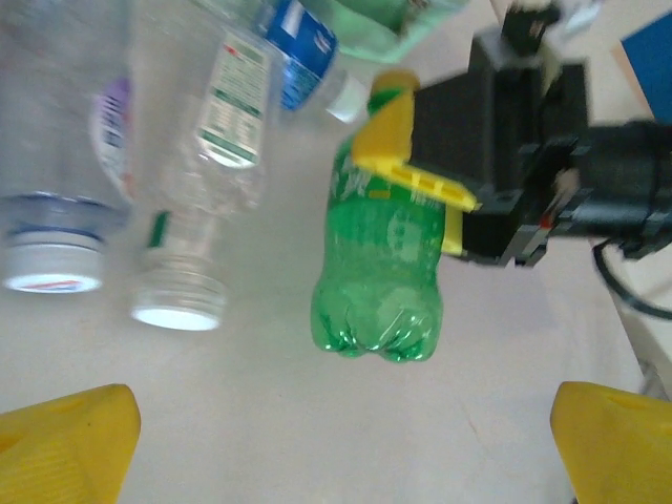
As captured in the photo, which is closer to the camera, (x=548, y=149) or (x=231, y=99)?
(x=548, y=149)

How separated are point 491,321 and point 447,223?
202 millimetres

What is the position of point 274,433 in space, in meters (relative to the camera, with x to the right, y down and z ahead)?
(-0.035, 0.103, 0.233)

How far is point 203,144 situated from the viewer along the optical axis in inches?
7.60

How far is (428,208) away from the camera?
195 millimetres

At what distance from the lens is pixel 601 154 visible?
178mm

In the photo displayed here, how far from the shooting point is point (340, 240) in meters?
0.195

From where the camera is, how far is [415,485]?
28.3 cm

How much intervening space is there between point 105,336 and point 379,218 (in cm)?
14.2

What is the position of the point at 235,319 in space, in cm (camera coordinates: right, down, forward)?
(-5.8, 4.0, 23.9)

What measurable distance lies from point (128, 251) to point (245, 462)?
127 millimetres

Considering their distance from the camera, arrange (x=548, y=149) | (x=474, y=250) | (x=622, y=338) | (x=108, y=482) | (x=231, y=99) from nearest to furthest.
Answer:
(x=108, y=482)
(x=548, y=149)
(x=231, y=99)
(x=474, y=250)
(x=622, y=338)

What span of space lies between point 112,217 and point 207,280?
4.8 cm

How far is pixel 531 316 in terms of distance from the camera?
454 millimetres

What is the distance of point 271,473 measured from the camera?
0.225 meters

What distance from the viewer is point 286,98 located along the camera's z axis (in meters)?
0.278

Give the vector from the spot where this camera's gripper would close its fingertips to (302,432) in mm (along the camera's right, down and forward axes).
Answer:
(-22, 72, 151)

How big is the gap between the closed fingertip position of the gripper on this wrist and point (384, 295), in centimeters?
8.9

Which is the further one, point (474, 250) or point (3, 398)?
point (474, 250)

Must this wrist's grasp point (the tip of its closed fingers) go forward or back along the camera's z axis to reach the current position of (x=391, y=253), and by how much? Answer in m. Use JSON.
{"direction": "forward", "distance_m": 0.092}

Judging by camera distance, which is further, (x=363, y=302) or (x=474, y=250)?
(x=474, y=250)

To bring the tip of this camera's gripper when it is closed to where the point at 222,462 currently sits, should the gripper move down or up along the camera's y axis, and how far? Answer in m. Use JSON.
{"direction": "down", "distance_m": 0.074}

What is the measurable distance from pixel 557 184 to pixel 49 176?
7.86 inches

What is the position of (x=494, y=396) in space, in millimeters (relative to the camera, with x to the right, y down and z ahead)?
(141, 130, 368)

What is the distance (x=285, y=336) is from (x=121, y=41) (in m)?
0.182

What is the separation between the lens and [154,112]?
247 mm

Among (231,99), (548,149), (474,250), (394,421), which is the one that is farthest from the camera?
(394,421)
